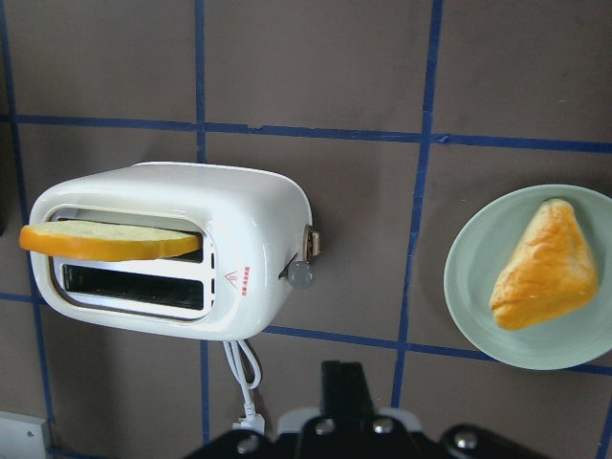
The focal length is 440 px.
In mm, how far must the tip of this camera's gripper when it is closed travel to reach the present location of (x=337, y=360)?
393

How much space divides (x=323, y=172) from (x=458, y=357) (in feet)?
0.864

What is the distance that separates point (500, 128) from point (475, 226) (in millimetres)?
101

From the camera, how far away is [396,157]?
468mm

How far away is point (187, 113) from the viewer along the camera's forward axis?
1.622 ft

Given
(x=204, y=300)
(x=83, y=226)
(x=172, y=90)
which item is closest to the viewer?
(x=83, y=226)

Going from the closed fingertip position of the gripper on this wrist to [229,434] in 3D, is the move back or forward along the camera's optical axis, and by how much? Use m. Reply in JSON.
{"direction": "back", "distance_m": 0.051}

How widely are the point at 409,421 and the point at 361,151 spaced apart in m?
0.334

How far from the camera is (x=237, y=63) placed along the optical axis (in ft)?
1.548

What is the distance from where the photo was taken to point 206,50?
0.473 meters

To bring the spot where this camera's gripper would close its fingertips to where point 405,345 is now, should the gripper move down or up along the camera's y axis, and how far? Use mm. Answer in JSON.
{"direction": "down", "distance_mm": 80}

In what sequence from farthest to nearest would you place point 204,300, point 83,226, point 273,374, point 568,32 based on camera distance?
point 273,374 > point 568,32 > point 204,300 > point 83,226

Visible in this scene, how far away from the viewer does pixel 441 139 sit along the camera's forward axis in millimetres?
455

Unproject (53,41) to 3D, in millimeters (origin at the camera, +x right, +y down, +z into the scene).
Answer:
(-295, -211, 500)

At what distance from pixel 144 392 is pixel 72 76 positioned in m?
0.412

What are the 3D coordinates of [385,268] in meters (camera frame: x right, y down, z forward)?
(0.084, 0.047, 0.500)

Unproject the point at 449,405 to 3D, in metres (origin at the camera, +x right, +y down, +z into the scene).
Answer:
(0.165, 0.214, 0.527)

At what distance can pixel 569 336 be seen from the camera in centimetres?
47.5

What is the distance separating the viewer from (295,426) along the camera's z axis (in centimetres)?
56.8

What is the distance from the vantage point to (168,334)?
0.381 metres

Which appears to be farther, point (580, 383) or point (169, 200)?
point (580, 383)

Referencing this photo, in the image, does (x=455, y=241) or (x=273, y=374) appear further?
(x=273, y=374)

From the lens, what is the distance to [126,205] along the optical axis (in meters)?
0.354

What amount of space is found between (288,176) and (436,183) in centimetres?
16.1

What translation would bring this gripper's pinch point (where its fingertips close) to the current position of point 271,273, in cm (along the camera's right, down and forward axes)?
(-4.4, -2.2, 19.7)

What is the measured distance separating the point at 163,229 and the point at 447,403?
38.9 cm

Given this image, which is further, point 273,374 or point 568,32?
point 273,374
